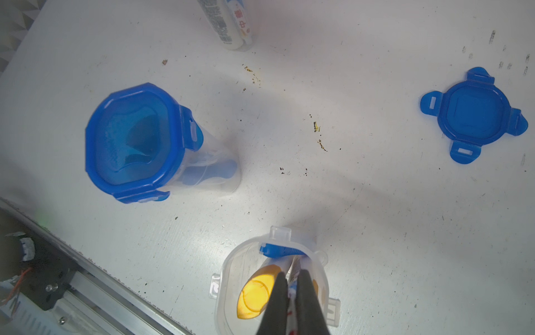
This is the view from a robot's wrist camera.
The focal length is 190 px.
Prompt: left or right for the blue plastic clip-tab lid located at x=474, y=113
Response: Right

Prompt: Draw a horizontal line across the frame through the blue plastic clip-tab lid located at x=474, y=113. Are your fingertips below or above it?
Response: Below

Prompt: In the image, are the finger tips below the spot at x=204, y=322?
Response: No

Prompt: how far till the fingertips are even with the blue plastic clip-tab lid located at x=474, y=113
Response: 20.0 centimetres

